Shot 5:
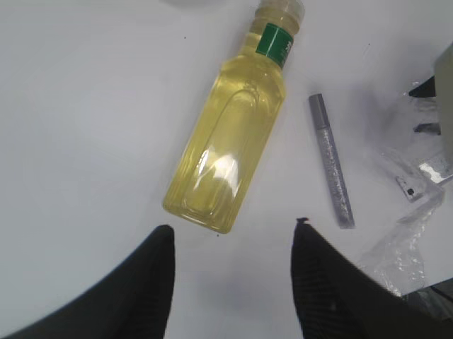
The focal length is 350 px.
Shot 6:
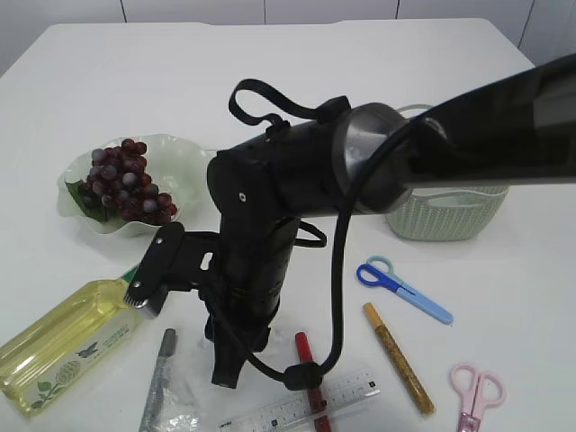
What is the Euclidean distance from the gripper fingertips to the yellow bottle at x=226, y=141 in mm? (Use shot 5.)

160 mm

